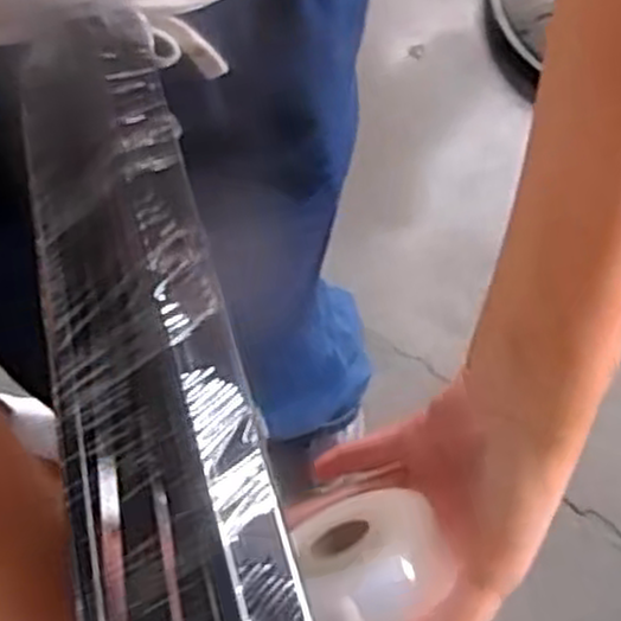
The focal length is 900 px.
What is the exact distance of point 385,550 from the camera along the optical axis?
335 mm

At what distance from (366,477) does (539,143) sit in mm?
159

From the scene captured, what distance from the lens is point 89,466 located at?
313 millimetres

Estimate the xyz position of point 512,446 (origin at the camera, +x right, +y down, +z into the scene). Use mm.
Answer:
(72, 48, 316)

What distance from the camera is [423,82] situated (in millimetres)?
1365

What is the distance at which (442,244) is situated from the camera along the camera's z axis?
1292mm

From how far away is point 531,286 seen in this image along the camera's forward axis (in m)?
0.32

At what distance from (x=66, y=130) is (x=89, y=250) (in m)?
0.05

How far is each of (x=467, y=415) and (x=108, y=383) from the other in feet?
0.42

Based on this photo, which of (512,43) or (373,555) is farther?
(512,43)

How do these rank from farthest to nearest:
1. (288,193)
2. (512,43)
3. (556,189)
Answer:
(512,43)
(288,193)
(556,189)

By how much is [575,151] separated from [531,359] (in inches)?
2.97

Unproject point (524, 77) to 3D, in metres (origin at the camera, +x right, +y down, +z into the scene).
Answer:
(0.326, -0.354, 1.346)

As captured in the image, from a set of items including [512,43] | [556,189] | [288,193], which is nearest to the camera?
[556,189]

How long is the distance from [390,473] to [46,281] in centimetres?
16.1

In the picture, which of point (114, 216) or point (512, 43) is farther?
point (512, 43)

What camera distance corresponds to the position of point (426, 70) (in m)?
1.37

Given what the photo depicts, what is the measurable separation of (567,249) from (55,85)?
20.5cm

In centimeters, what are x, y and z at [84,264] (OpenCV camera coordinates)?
(-8.1, -1.7, 33.3)

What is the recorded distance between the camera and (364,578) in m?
0.33

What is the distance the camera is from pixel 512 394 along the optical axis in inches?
12.54

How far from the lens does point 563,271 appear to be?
0.31 meters
